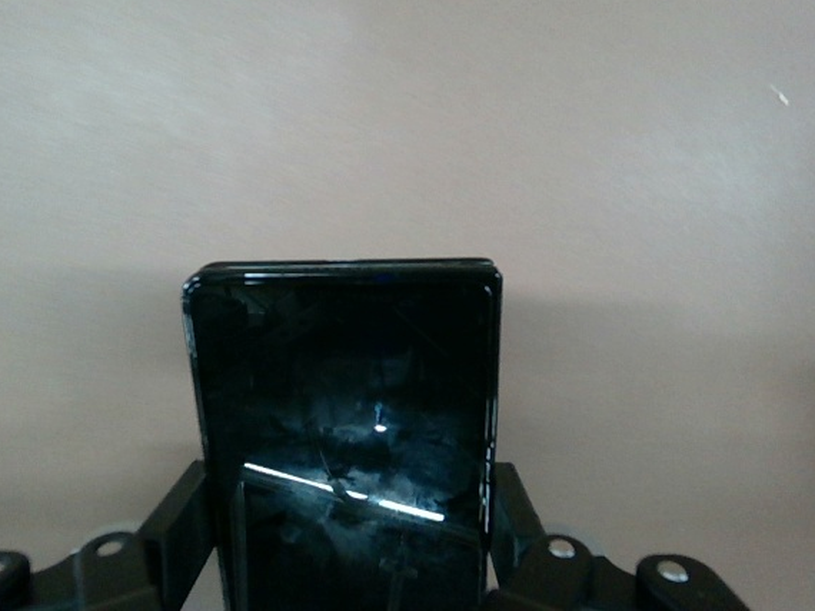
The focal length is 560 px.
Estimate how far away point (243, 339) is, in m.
0.124
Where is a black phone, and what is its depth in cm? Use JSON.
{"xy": [346, 375], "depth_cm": 12.5}
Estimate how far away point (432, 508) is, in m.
0.130
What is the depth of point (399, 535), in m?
0.132
